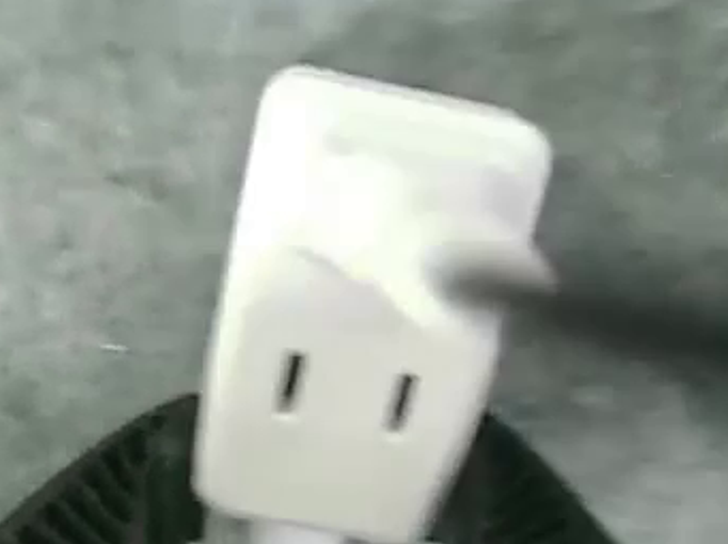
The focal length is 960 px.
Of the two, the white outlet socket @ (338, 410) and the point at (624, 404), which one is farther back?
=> The point at (624, 404).
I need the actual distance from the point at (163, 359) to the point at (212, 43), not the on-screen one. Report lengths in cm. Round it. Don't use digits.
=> Four centimetres.
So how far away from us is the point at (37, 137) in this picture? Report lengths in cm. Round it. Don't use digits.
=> Twelve centimetres.
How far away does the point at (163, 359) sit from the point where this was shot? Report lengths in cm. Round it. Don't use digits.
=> Thirteen centimetres.
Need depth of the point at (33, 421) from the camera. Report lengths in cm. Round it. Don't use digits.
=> Thirteen centimetres.
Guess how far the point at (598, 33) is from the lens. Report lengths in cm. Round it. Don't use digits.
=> Eleven centimetres.
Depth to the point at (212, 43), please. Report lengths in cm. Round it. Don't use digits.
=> Eleven centimetres.
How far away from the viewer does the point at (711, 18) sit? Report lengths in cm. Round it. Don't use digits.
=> Eleven centimetres.
